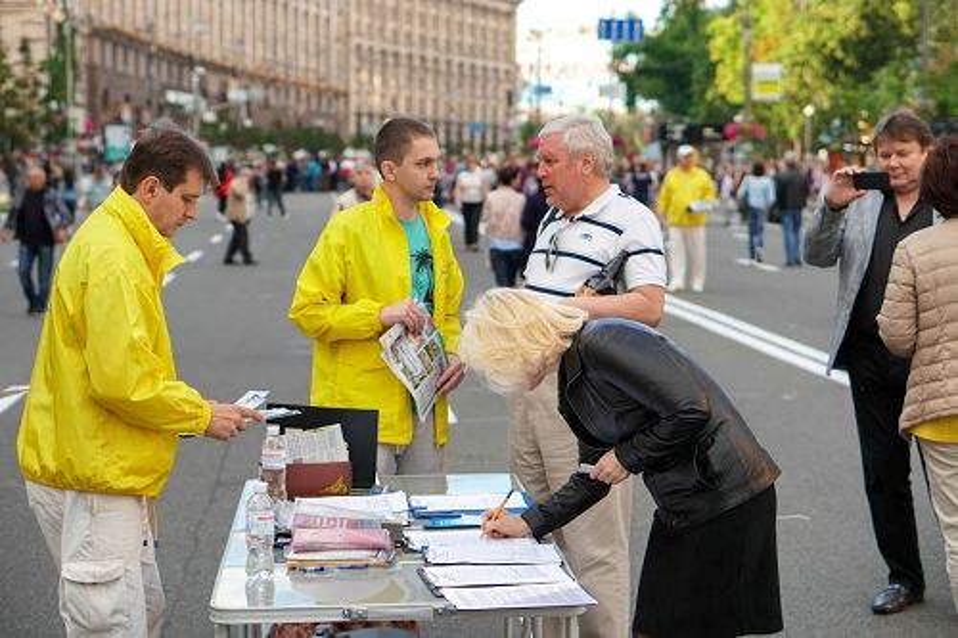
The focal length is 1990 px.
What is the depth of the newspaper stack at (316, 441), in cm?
607.4
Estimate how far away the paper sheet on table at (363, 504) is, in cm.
579.3
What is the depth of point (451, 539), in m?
5.49
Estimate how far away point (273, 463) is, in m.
5.77
